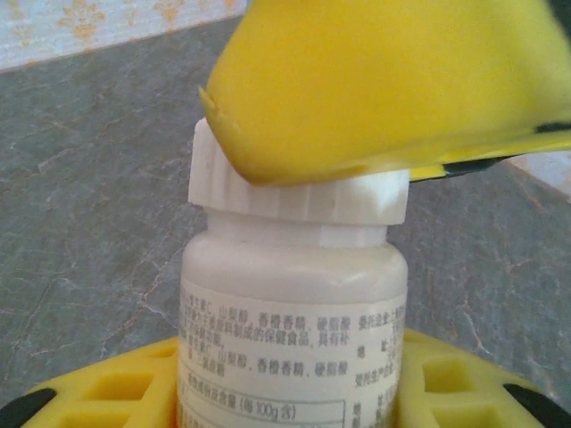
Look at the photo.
Query: Need depth of the pill bottle located at <290, 304> from the camera. Measure in mm. No need to be exact.
Result: 55
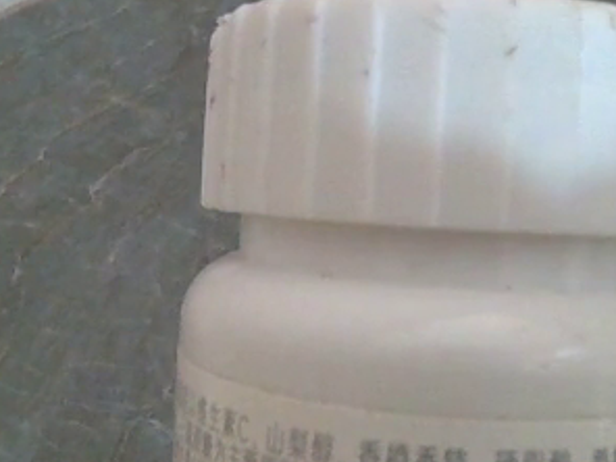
Query: Need depth of the cap located at <452, 113> from the camera. Measure in mm. No need to be exact.
Result: 50
